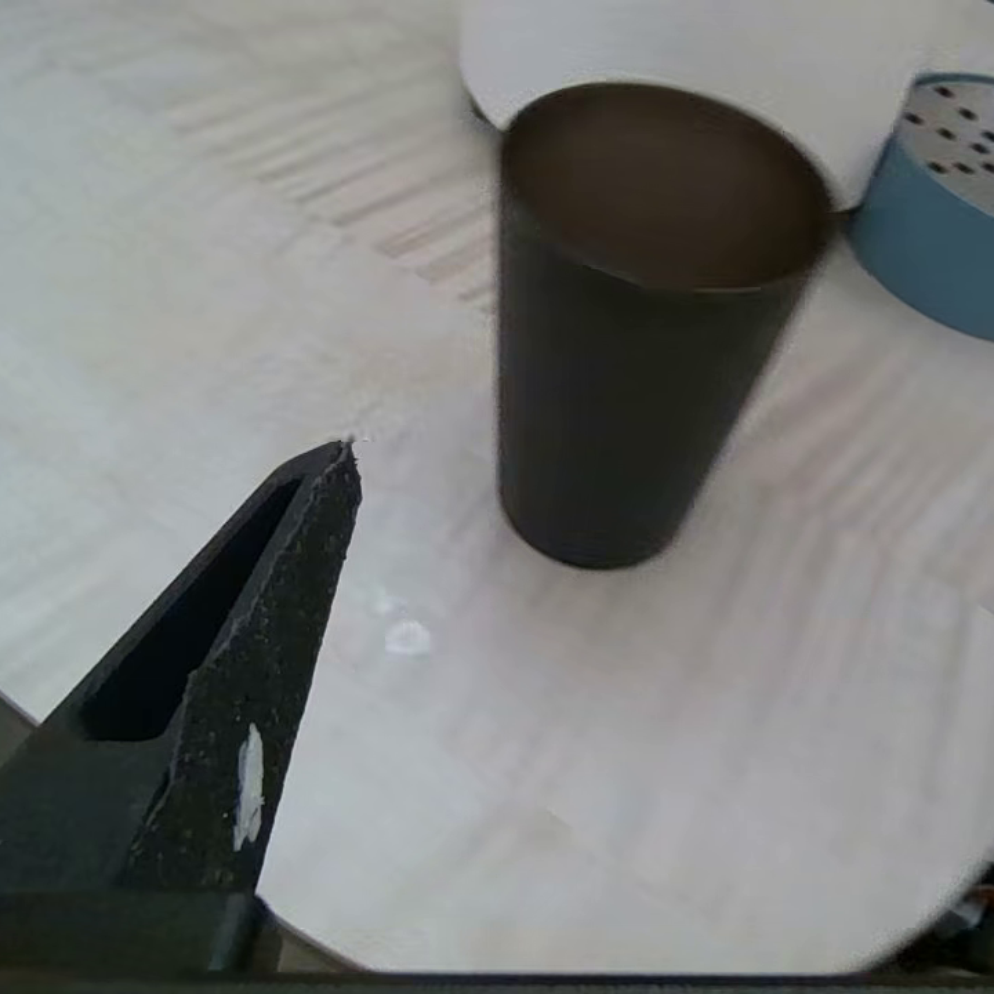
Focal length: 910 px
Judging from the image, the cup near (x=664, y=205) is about 5 inches long.
